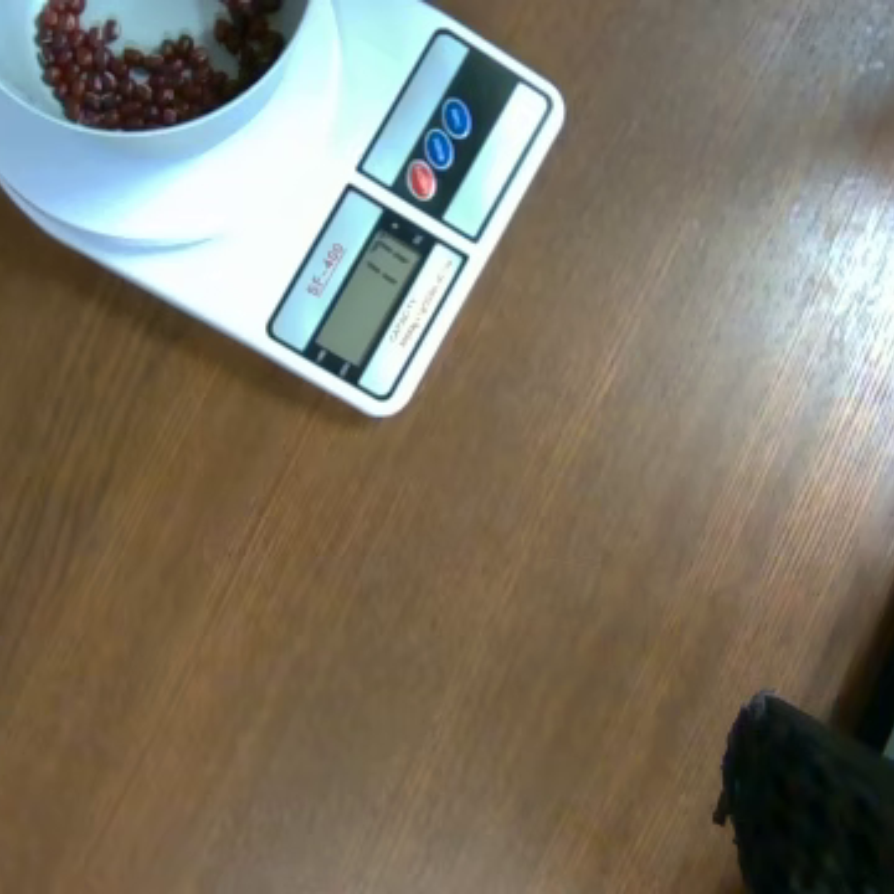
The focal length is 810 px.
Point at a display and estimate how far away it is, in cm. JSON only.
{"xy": [388, 264], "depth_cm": 31.7}
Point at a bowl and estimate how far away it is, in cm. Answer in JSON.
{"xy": [6, 60], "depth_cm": 26.3}
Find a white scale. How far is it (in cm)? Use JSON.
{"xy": [309, 234], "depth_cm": 31.2}
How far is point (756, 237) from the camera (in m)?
0.339
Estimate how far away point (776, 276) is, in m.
0.338
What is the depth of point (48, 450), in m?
0.329
